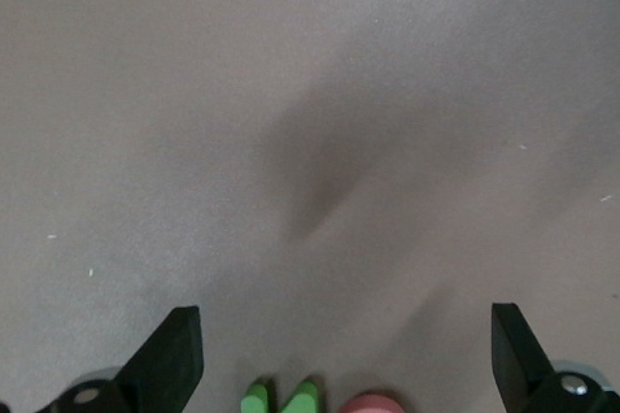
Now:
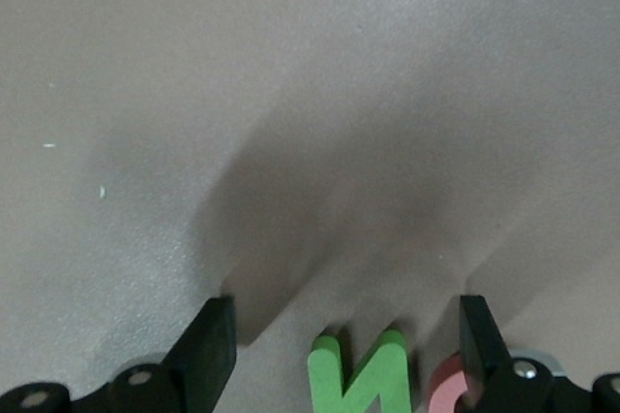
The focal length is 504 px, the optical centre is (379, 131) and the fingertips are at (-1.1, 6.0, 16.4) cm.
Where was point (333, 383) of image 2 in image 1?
out of view
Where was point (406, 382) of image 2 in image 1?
out of view
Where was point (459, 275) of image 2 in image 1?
[359, 344]
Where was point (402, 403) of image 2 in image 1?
out of view
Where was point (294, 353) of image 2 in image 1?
[233, 397]
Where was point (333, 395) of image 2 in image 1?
out of view
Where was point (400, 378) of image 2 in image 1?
out of view
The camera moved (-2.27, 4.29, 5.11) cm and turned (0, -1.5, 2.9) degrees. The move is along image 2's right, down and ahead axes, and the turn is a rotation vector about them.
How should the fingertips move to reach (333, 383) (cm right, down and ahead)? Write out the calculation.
Same point in image 1: out of view, so can't triangulate
Depth by eye ≈ 15.1 cm
Right of the camera = (x - centre x) · depth / focal length = (333 - 379) · 15.1 / 504 = -1.4 cm
Down from the camera = (y - centre y) · depth / focal length = (383 - 131) · 15.1 / 504 = 7.5 cm
From the fingertips = (right, down, depth) - fingertips = (-1.4, 7.5, 15.1) - (-1.1, 6.0, 16.4) = (-0.3, 1.5, -1.3) cm
Between the fingers? maybe
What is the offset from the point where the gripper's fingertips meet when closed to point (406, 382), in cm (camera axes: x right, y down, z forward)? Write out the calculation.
Same point in image 1: out of view, so can't triangulate
Depth by eye ≈ 15.0 cm
Right of the camera = (x - centre x) · depth / focal length = (406 - 379) · 15.0 / 504 = 0.8 cm
Down from the camera = (y - centre y) · depth / focal length = (382 - 131) · 15.0 / 504 = 7.5 cm
From the fingertips = (right, down, depth) - fingertips = (0.8, 7.5, 15.0) - (-1.1, 6.0, 16.4) = (1.9, 1.5, -1.4) cm
Between the fingers? maybe
